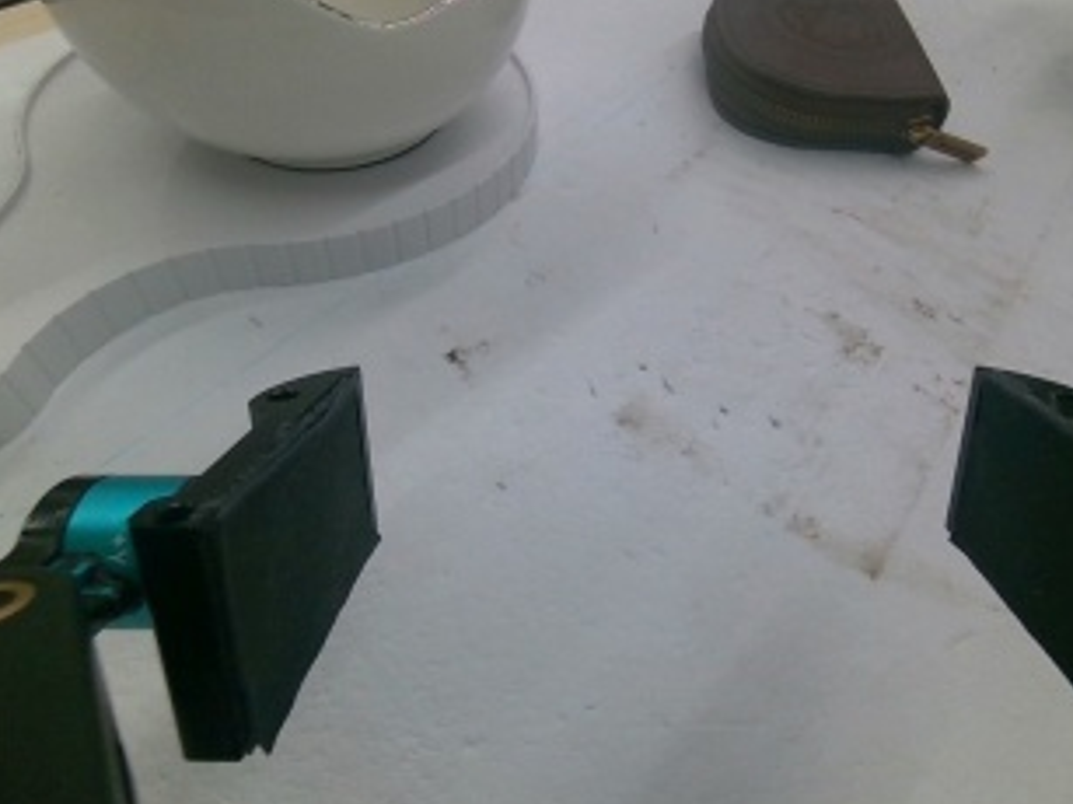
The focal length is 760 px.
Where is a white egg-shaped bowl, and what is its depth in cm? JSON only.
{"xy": [309, 75], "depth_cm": 18.7}
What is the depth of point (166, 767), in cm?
13.8
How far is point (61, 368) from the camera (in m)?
0.190
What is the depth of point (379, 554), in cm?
16.9
